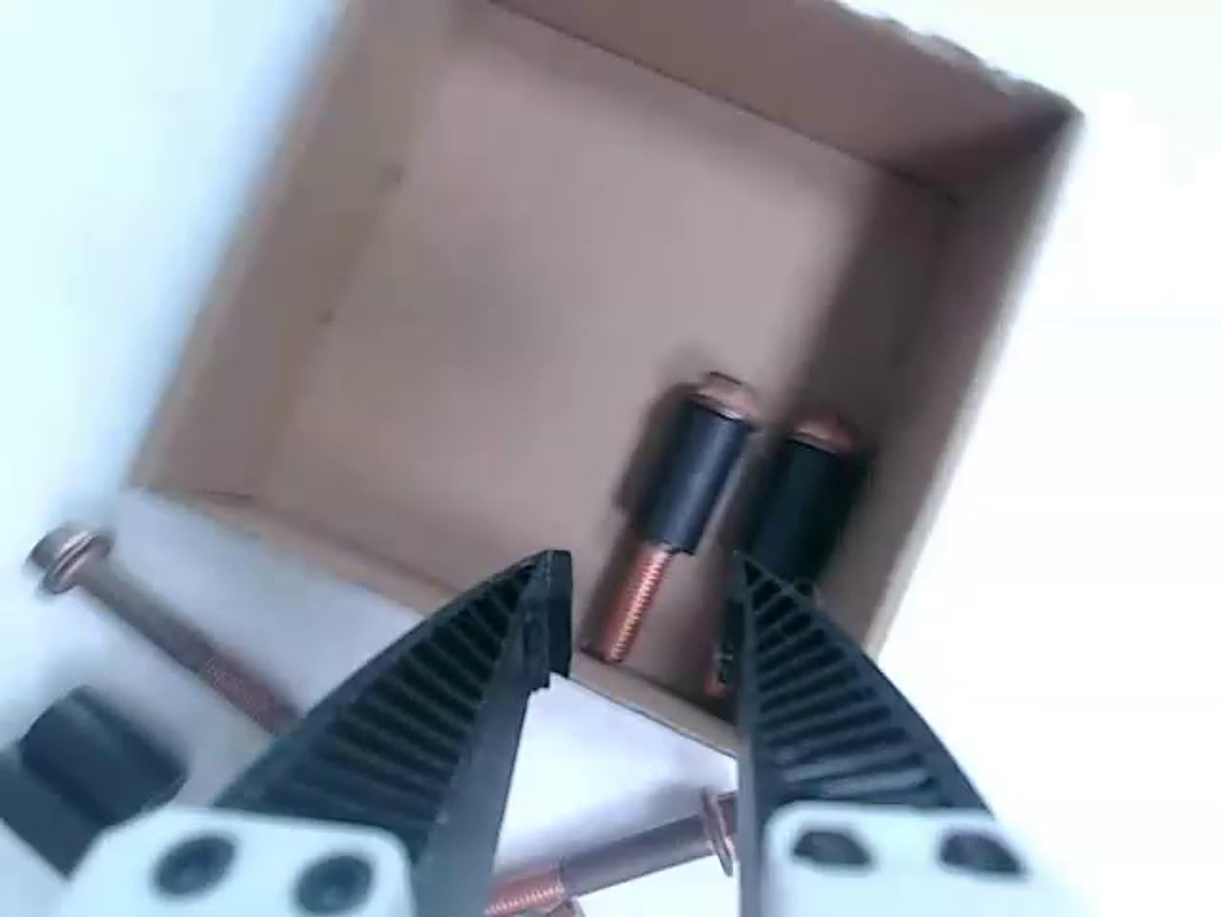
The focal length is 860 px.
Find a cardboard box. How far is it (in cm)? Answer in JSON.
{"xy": [541, 211], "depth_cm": 22.2}
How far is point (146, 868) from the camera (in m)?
0.070
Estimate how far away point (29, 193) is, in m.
0.223
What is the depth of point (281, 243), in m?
0.193
